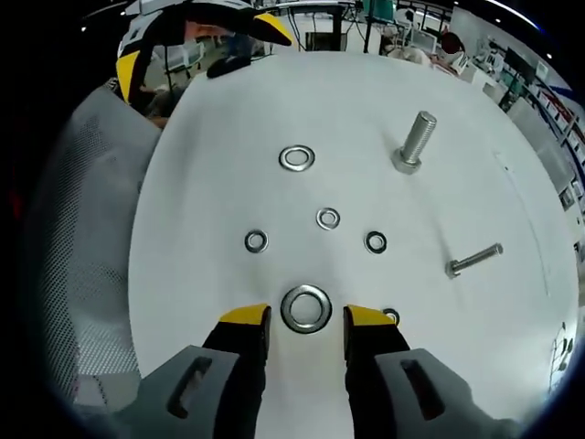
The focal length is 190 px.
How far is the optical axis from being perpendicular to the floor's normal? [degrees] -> 63°
